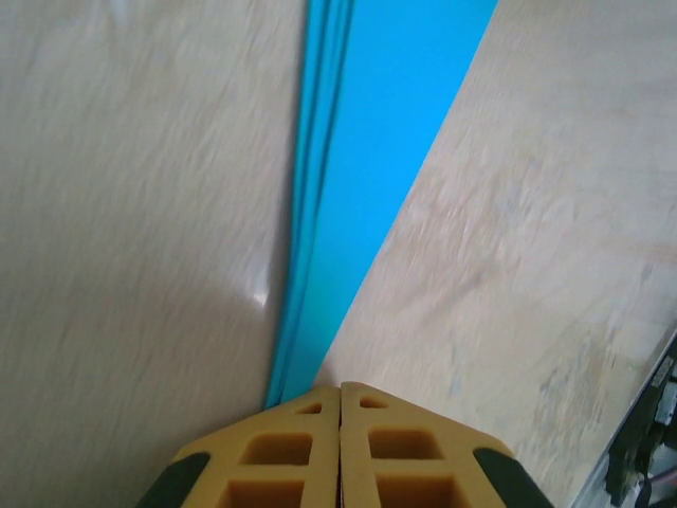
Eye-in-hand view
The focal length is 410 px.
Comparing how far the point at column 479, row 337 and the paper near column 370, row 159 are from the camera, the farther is the point at column 479, row 337.
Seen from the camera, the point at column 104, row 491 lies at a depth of 6.4 centimeters.
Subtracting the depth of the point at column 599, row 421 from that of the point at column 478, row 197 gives -15.0 centimeters.
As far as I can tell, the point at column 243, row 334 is 7.5 centimeters from the camera.
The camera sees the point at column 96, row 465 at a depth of 6.3 centimeters.
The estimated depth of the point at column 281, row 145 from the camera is 7.2 centimeters.
